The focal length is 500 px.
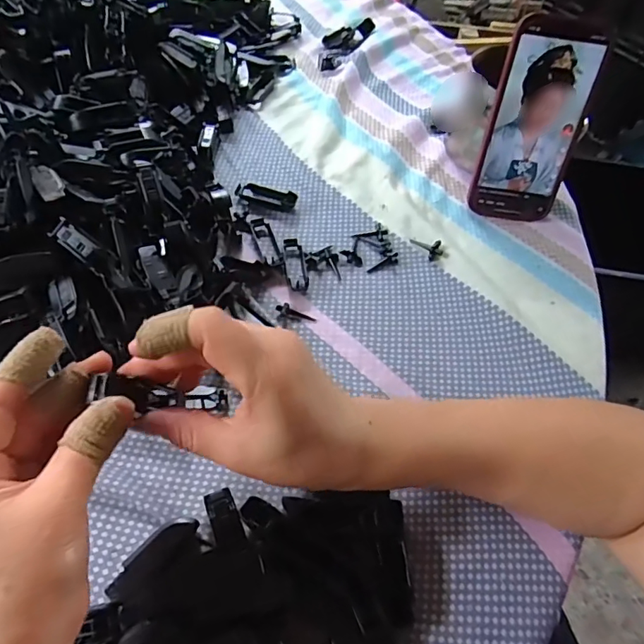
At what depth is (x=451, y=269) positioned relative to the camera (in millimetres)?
425

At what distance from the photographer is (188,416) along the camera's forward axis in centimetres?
23.9

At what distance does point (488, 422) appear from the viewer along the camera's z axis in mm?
273

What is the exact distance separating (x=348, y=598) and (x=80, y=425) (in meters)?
0.166

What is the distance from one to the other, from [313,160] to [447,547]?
1.167 feet

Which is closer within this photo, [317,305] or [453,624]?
[453,624]

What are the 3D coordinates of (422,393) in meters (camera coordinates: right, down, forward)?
(0.072, 0.051, 0.362)

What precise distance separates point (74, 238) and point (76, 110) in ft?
0.522

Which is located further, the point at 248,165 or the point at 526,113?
the point at 248,165

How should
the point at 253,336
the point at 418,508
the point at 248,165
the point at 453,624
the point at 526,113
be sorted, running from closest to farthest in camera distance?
the point at 253,336 < the point at 453,624 < the point at 418,508 < the point at 526,113 < the point at 248,165

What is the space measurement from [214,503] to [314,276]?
194 mm

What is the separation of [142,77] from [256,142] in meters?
0.121

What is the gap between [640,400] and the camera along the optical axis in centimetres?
133.2

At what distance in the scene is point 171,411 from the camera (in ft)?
0.786

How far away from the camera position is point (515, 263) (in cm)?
43.8

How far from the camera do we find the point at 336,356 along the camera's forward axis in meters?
0.369

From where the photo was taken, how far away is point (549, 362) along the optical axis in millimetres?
384

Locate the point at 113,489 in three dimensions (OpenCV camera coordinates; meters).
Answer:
(-0.127, 0.102, 0.306)

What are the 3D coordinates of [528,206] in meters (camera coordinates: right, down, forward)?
(0.190, -0.107, 0.463)

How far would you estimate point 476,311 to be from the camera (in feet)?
1.324

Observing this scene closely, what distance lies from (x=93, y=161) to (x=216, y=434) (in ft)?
0.875

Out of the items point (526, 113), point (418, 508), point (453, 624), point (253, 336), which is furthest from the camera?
point (526, 113)

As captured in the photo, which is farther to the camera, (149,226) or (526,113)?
(526,113)
